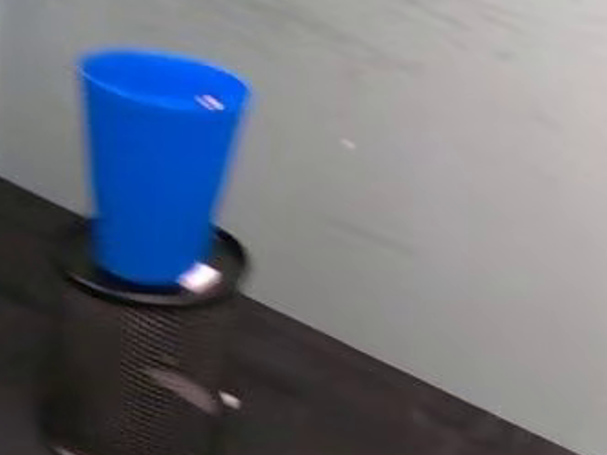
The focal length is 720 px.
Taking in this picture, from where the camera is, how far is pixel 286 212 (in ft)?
2.78

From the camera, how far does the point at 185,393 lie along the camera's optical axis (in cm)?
32.4

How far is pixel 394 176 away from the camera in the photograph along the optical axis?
30.26 inches

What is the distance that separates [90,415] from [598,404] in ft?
1.87

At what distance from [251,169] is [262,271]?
0.12 m

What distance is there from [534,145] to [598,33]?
0.386 ft

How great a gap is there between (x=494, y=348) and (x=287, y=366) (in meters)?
0.39

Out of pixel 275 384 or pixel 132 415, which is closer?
pixel 132 415

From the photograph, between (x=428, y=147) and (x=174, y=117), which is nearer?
(x=174, y=117)

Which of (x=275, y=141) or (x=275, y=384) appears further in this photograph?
(x=275, y=141)

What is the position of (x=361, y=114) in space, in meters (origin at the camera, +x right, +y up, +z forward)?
(0.062, 0.119, 0.769)

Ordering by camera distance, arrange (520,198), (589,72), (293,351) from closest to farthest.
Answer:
(293,351)
(589,72)
(520,198)

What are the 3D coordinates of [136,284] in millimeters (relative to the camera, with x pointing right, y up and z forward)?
(-67, -24, 306)

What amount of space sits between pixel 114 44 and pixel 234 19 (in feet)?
0.57

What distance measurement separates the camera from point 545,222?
0.70 metres

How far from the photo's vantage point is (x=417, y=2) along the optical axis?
0.71 metres

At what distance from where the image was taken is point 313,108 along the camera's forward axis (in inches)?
31.36

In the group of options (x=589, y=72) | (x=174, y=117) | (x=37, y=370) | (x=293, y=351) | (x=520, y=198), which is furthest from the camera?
(x=520, y=198)

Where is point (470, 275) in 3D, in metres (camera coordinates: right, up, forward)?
(0.178, -0.051, 0.752)

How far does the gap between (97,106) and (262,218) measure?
0.59 m

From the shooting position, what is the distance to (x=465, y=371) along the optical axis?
0.78 metres

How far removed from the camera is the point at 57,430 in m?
0.34

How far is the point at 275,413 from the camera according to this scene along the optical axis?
39.8 centimetres
